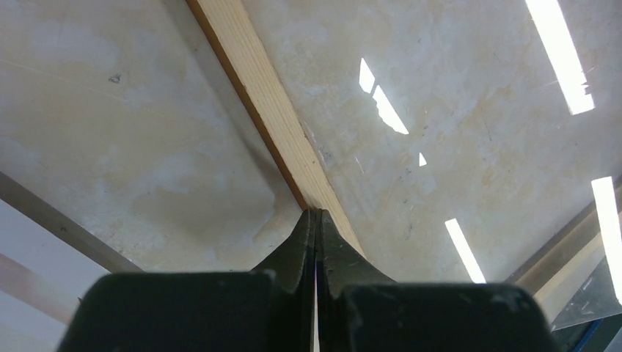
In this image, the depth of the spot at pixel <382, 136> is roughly 17.9 cm.
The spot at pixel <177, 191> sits 14.0 cm from the camera.
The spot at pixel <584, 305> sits 32.5 cm from the camera.
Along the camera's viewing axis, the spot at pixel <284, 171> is 15.1 cm out.
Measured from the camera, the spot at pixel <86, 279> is 13.0 cm away.
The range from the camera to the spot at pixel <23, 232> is 11.8 cm.
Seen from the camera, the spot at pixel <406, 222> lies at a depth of 20.2 cm.
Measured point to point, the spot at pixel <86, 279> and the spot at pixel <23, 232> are 2.9 cm apart.
